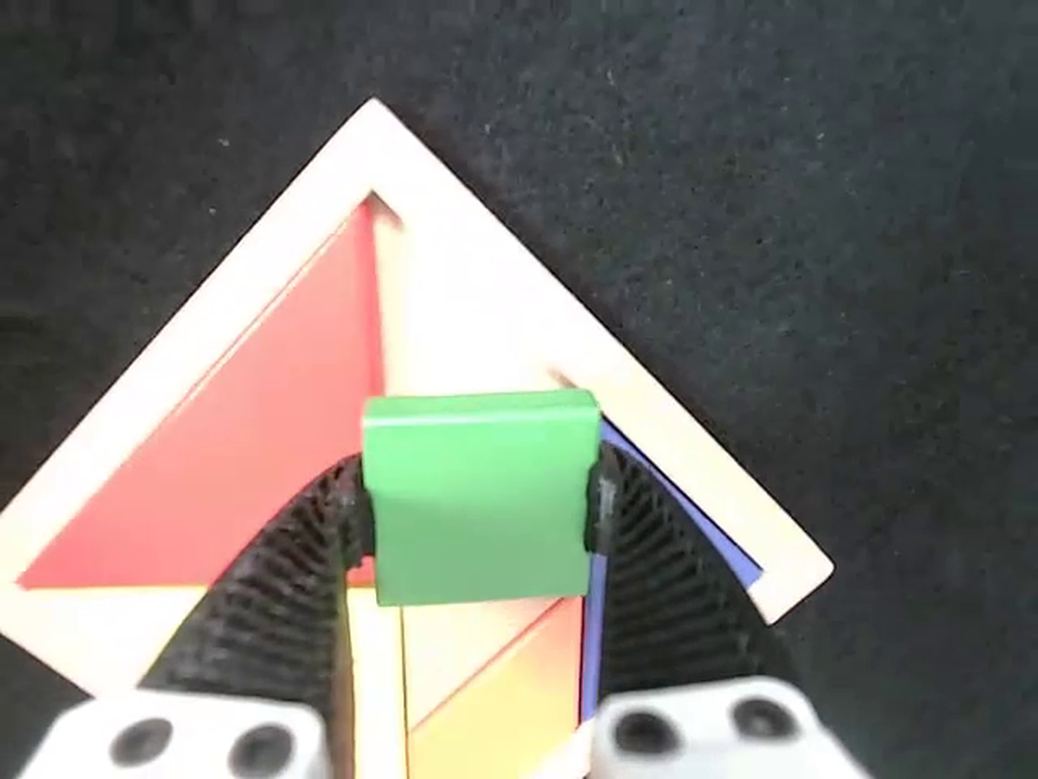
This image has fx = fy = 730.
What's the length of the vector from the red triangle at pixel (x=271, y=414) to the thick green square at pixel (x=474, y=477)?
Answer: About 4.2 cm.
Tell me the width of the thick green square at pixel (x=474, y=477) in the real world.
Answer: About 3.6 cm.
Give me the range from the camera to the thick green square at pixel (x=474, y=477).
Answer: About 12.2 cm.
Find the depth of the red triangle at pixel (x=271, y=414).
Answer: About 13.7 cm.
